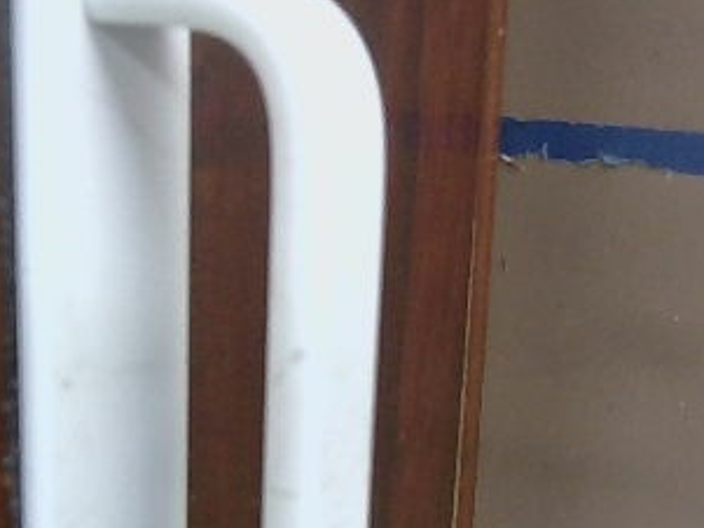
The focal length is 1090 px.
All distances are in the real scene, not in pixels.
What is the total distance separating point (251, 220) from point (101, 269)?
30 mm

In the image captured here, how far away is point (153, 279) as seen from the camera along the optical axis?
146mm

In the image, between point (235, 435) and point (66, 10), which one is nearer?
point (66, 10)

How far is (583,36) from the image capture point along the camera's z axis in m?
0.26

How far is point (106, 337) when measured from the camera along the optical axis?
14.0 cm

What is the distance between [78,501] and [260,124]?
0.06 meters

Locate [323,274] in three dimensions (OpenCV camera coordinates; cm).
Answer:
(-0.3, 0.1, 11.7)

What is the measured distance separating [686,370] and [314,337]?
0.542 feet

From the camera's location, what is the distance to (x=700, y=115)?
0.820ft

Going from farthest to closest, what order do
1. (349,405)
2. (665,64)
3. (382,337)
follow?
(665,64)
(382,337)
(349,405)

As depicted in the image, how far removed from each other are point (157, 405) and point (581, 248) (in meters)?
0.15

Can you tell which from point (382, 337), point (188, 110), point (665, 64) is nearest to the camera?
point (188, 110)

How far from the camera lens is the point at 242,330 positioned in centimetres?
16.4

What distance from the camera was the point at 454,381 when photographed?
264 millimetres

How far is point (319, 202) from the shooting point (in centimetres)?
11.6

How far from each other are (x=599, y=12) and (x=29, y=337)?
17.5 cm

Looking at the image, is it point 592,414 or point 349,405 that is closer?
point 349,405

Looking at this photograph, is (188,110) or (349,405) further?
(188,110)

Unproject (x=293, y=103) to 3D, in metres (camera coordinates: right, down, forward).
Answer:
(-0.006, -0.017, 0.116)

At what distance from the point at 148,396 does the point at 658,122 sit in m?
0.15

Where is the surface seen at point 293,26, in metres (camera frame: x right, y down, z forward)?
(-0.006, -0.025, 0.116)

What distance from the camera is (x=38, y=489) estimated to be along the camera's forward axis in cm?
13.3

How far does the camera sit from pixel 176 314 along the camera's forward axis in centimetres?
15.1
